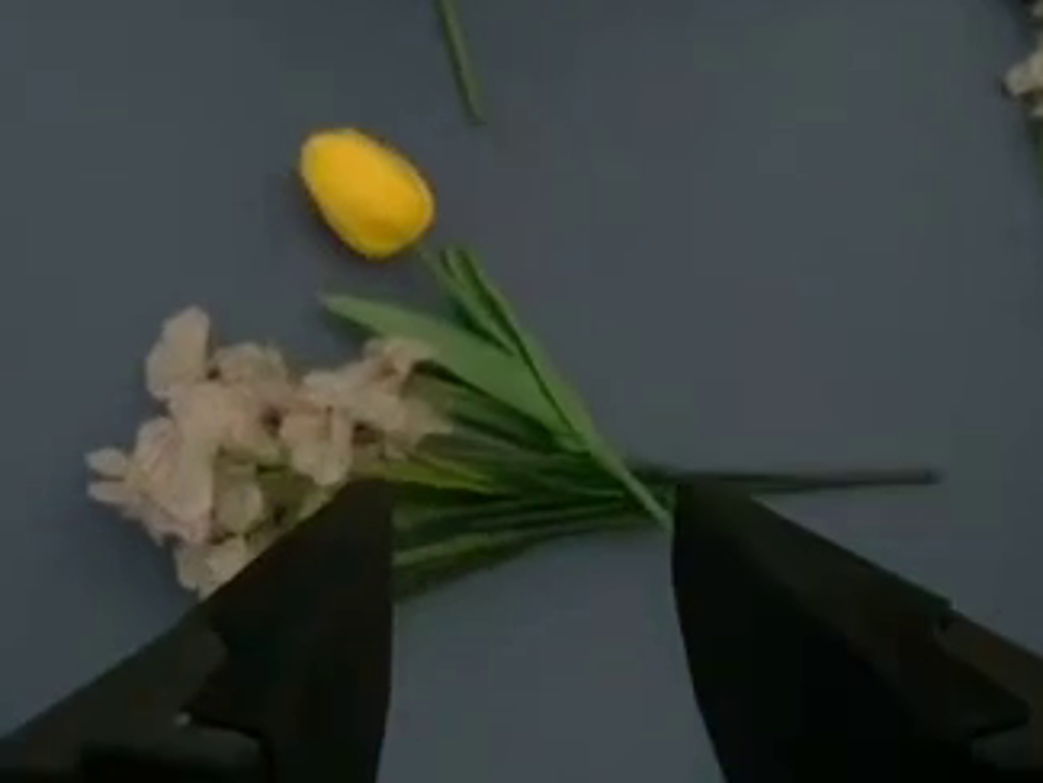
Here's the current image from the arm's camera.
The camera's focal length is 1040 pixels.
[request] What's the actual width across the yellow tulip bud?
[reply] It's about 0.032 metres across.
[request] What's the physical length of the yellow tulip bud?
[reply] That's around 0.048 metres.
